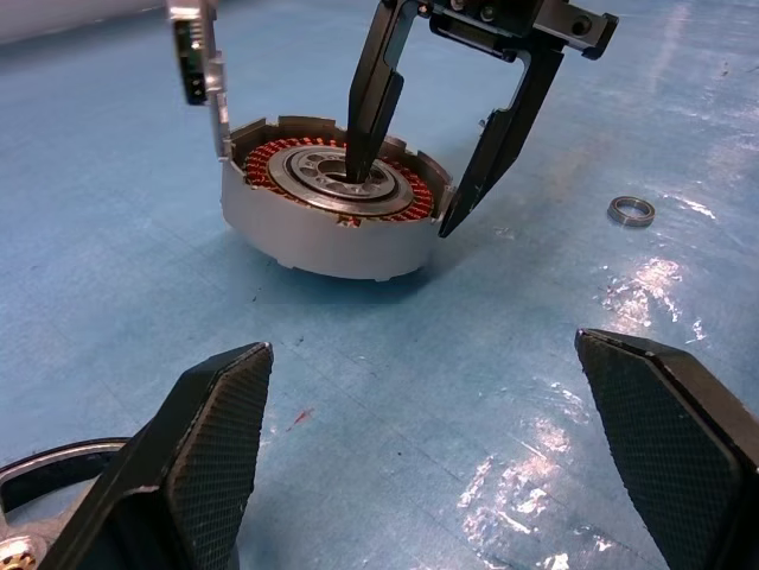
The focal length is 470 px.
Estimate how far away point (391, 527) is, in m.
0.144
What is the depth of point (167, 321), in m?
0.201
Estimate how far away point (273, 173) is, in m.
0.192
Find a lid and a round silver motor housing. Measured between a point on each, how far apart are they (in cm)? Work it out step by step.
Lid: pixel (191, 17), depth ≈ 12.9 cm
Round silver motor housing: pixel (310, 238), depth ≈ 17.8 cm
Gap in the image plane ≈ 6.3 cm
Depth gap = 17.8 − 12.9 = 4.9 cm
Distance = √(gap in the image plane² + depth gap²) = √(6.3² + 4.9²) = 8.0 cm
